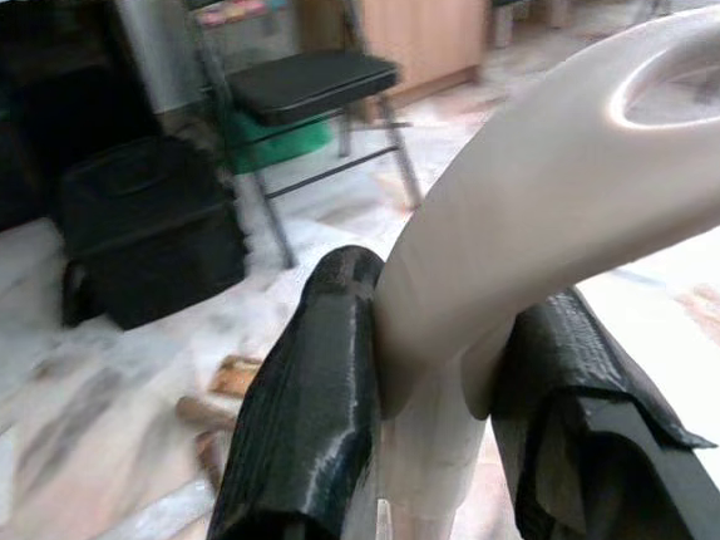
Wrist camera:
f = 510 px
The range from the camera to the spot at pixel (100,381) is 103.7 centimeters.
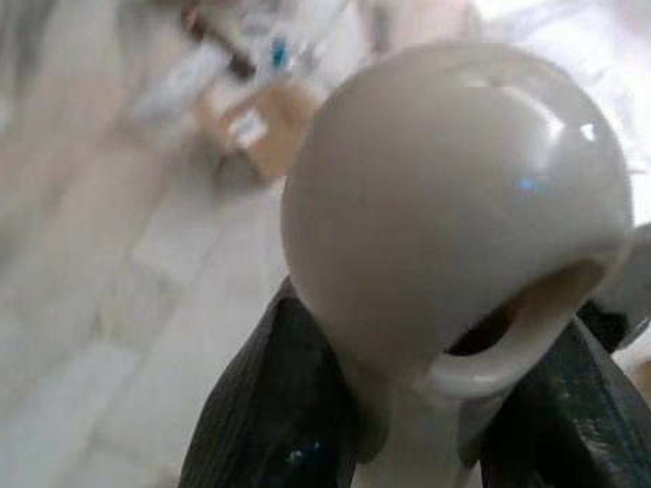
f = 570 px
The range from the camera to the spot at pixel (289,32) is 106.3 centimeters.
